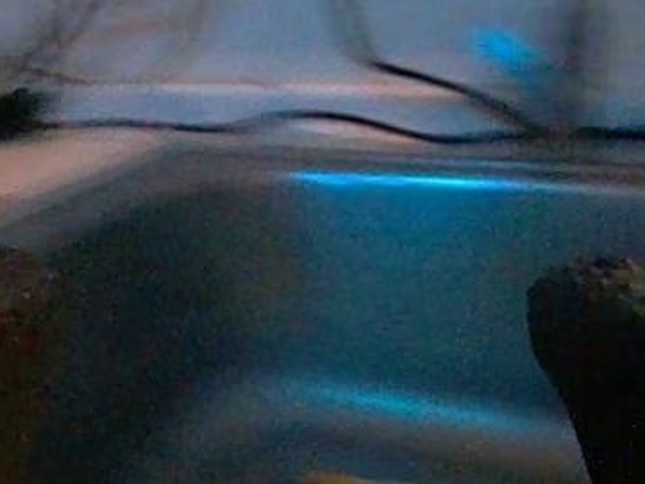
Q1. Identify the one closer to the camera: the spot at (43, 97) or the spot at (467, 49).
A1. the spot at (467, 49)

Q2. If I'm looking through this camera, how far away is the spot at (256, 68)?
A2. 21 inches

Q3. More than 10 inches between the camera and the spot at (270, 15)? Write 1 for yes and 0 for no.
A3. 1

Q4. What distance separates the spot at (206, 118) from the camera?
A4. 22 inches

